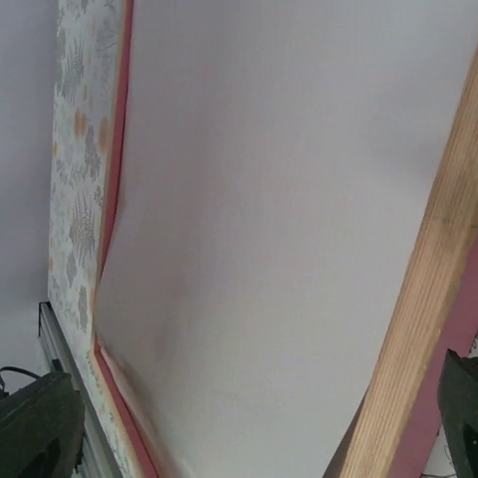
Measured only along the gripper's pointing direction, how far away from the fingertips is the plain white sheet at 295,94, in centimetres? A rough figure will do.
Around 13 centimetres
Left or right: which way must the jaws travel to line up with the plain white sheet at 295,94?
Right
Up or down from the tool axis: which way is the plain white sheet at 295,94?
Up
